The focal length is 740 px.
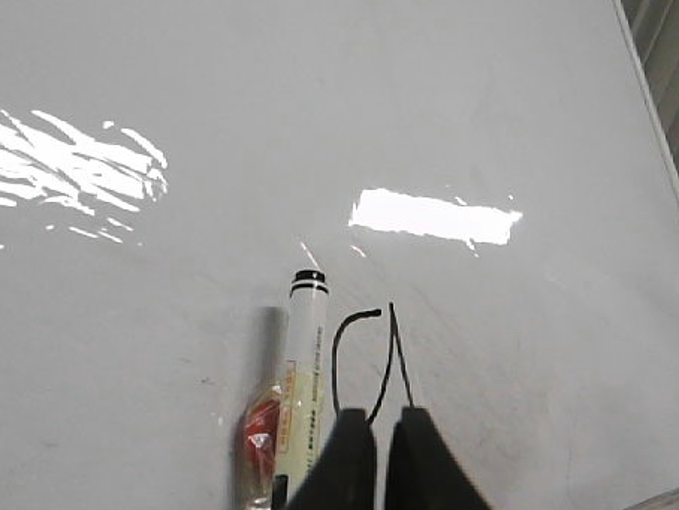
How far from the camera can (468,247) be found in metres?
0.428

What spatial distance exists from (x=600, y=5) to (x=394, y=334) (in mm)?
519

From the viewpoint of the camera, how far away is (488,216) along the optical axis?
0.455 metres

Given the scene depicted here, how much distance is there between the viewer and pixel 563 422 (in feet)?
1.441

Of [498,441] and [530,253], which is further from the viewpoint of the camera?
[530,253]

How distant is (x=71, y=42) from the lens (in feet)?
0.934

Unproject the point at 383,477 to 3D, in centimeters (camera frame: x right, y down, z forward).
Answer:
(0.6, 3.1, 10.2)

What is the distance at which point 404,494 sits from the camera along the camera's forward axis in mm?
91

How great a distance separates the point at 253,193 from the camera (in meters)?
0.323

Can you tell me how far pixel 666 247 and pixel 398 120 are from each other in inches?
13.92

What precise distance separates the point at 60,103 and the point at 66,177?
0.093 ft

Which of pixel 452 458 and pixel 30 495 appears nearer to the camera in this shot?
pixel 452 458

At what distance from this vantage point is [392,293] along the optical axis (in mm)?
366

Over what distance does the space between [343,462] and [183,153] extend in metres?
0.230

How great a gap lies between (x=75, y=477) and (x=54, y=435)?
1.4 cm

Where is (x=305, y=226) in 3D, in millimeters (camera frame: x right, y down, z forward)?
(-15, -13, 339)

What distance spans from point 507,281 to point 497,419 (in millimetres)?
91

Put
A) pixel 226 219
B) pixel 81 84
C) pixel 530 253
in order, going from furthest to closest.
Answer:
pixel 530 253, pixel 226 219, pixel 81 84

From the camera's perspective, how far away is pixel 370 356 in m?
0.341

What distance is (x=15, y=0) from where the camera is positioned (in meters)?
0.274

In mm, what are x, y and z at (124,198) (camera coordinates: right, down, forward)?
(-79, -21, 278)

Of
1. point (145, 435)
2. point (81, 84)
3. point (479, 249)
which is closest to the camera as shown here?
point (145, 435)

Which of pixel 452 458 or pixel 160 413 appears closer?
pixel 452 458
